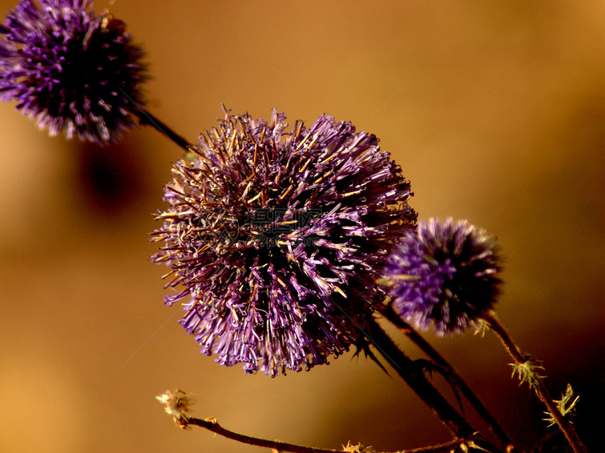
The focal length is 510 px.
What is the distance between the camera and the purple globe thistle flower near <280, 238>? Roughly is fine. Answer in a sentence.
The camera is 8cm from the purple globe thistle flower near <280, 238>.
What is the distance between the camera and the surface at <296, 197>? Roughly is fine. Answer in a sentence.
The camera is 8cm from the surface at <296, 197>.
What is the distance between the camera and the surface at <111, 77>? Roughly is fine. Answer in a sentence.
The camera is 10cm from the surface at <111, 77>.
What is the distance between the camera and the surface at <333, 306>? Roughly is fine. Answer in a sentence.
The camera is 8cm from the surface at <333, 306>.
